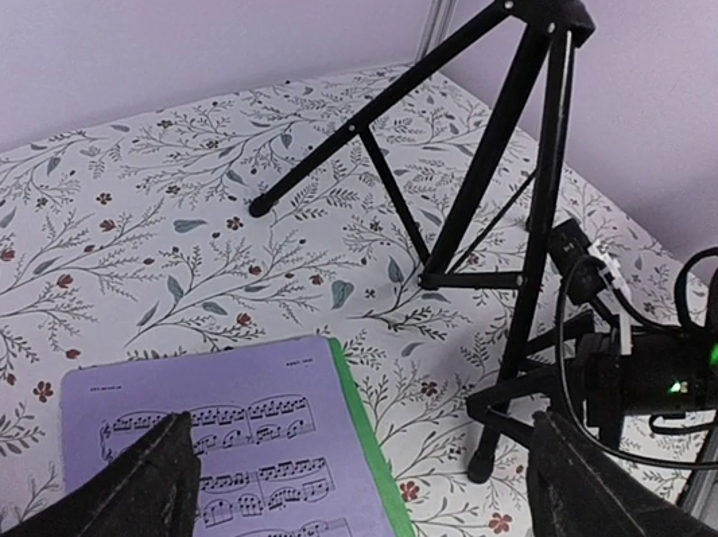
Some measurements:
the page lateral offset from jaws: Left 5.2 centimeters
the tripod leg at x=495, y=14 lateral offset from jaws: Right 7.9 centimeters
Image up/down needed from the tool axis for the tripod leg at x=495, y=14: Up
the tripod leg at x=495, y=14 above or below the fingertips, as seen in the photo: Above
